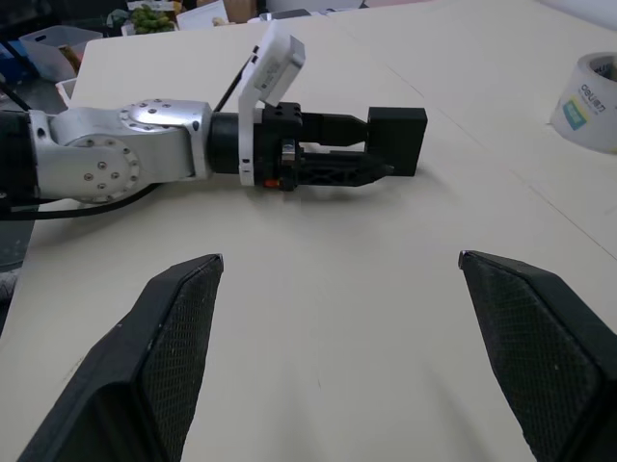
(1) Camera-wise, pixel (512, 328) or pixel (44, 252), which is closer?
Solution: pixel (512, 328)
(2) I'd like the distance from the camera to the box near (395, 139).
Solution: about 30.1 cm
(3) How far is pixel (228, 166) from me, looking through this camera?
Solution: about 29.6 cm
(4) Tell me the distance from the camera to pixel (237, 222).
Solution: about 28.7 cm
